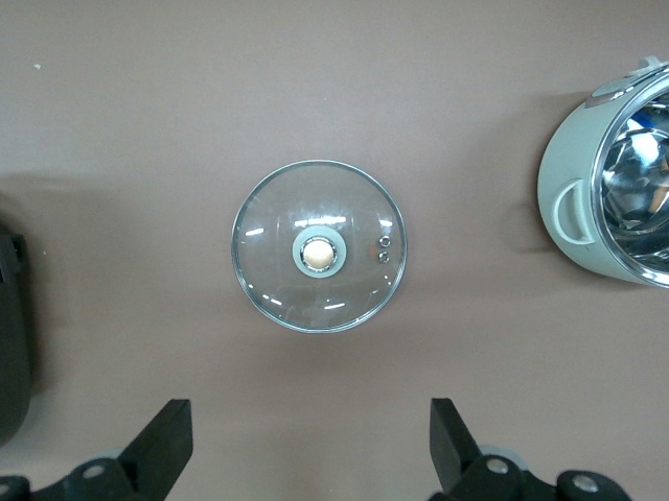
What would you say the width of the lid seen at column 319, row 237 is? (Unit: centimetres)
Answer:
approximately 23.9 centimetres
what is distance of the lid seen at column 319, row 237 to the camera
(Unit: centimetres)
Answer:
approximately 53.3 centimetres
